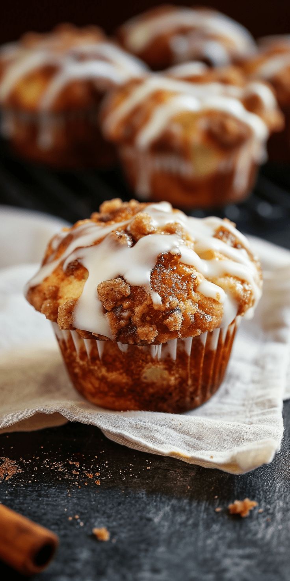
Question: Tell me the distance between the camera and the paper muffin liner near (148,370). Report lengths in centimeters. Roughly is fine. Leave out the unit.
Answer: 36

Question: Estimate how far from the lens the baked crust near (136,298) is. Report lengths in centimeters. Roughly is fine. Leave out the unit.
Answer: 35

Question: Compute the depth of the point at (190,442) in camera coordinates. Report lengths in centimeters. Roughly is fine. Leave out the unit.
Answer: 35

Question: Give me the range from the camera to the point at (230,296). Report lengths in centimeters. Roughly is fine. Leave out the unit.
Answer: 36

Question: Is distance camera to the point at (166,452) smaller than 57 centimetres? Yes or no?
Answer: Yes

